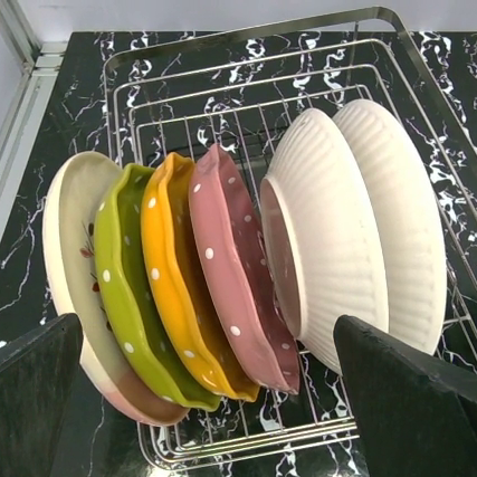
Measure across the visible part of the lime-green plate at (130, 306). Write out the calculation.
Real size: about 14.3 cm
Edges: (113, 184), (176, 402)
Apparent size = sqrt((176 - 113)^2 + (402 - 184)^2) = 227 px
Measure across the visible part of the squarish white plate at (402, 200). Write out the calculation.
Real size: about 15.7 cm
Edges: (369, 101), (434, 350)
Apparent size = sqrt((434 - 369)^2 + (350 - 101)^2) = 257 px
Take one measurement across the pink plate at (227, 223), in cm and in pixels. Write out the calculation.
Real size: about 16.0 cm
Edges: (204, 155), (273, 387)
Apparent size = sqrt((273 - 204)^2 + (387 - 155)^2) = 242 px
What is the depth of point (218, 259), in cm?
25.0
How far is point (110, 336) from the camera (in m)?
0.26
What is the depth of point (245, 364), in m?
0.27
